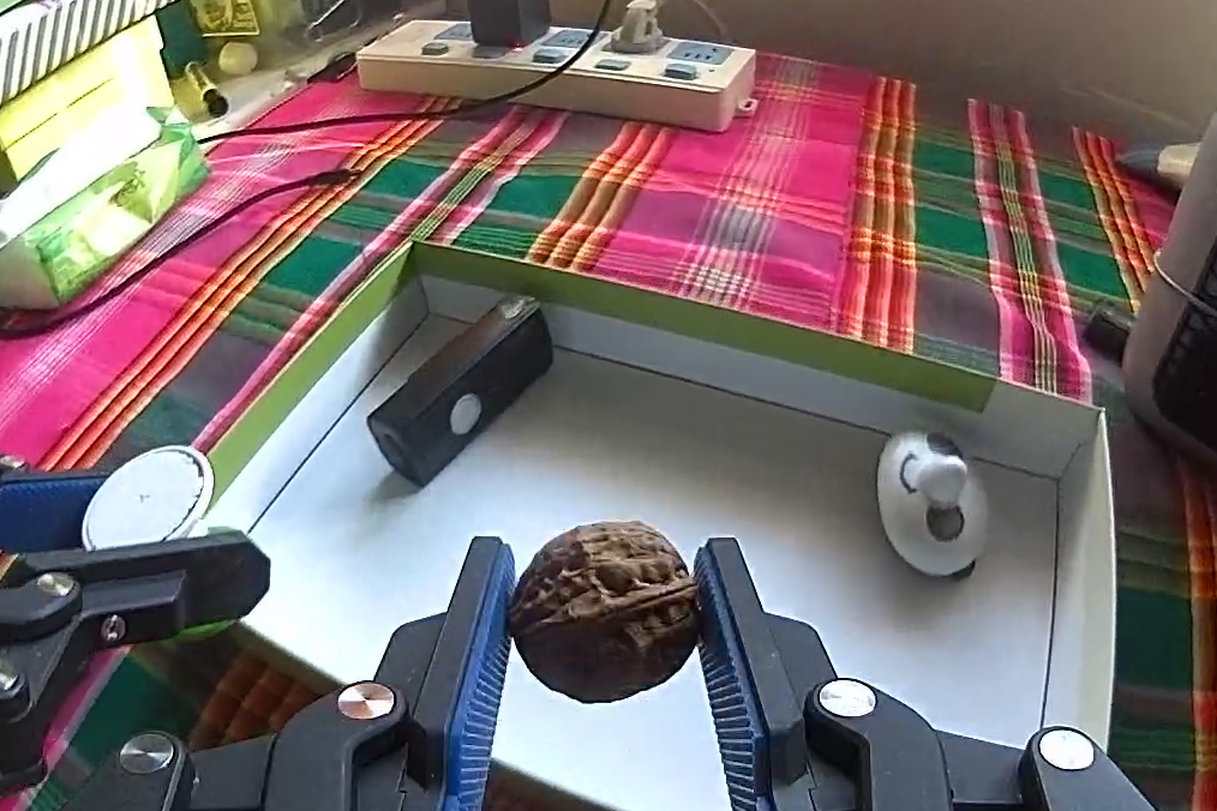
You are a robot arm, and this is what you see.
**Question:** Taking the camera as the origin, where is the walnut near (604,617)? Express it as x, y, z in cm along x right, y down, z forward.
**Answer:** [0.1, 3.5, 10.2]

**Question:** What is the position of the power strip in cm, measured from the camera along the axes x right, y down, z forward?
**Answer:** [5.1, -15.6, 36.9]

